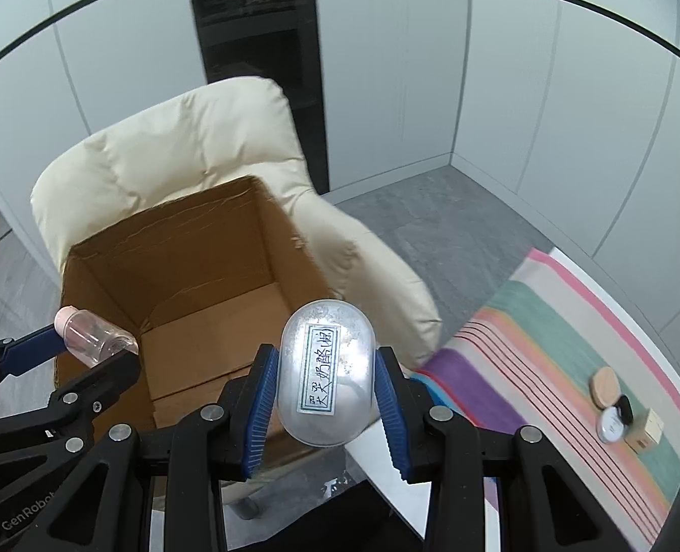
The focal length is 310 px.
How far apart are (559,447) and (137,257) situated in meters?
0.642

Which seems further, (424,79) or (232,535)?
(424,79)

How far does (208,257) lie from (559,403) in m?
0.563

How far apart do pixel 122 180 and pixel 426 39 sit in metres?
1.188

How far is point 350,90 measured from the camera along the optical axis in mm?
983

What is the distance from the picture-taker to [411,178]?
1468 mm

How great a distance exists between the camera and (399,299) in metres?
0.397

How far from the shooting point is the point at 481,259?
1128mm

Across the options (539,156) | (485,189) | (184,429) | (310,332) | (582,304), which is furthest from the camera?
(485,189)

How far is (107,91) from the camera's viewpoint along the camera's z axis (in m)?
0.557

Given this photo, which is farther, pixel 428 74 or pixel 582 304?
pixel 428 74

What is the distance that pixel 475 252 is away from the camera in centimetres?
114.8

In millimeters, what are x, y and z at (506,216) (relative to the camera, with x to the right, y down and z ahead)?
(775, -272, 1283)

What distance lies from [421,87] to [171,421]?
1392 mm

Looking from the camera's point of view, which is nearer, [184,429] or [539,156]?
[184,429]

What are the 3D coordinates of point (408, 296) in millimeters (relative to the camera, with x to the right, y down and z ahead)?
(87, 26, 391)

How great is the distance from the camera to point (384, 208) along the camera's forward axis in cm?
132.1

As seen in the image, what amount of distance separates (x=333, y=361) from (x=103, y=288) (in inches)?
16.56

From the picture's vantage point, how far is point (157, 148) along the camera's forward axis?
17.41 inches

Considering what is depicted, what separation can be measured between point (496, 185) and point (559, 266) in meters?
1.014

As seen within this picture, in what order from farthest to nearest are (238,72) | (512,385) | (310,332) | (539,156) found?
(539,156)
(238,72)
(512,385)
(310,332)

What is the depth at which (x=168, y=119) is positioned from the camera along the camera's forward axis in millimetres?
437

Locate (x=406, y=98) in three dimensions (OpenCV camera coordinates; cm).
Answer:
(28.5, -73.4, 112.5)
